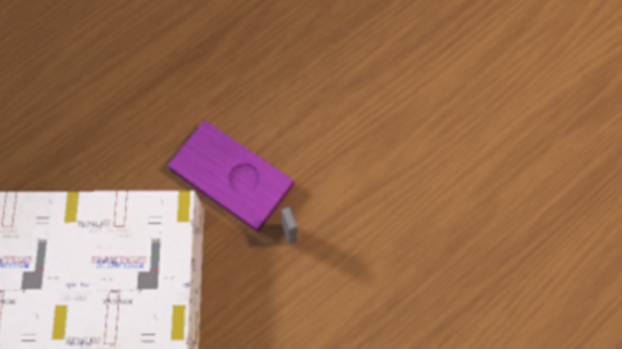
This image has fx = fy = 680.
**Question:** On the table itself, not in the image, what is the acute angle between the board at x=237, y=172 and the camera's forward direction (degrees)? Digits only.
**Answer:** 58

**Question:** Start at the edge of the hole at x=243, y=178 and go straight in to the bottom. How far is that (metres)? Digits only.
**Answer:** 0.003

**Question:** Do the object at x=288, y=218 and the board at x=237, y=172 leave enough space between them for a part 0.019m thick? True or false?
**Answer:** false

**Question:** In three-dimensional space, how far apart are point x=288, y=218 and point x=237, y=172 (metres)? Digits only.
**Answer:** 0.074

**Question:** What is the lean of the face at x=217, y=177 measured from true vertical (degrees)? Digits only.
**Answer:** 90

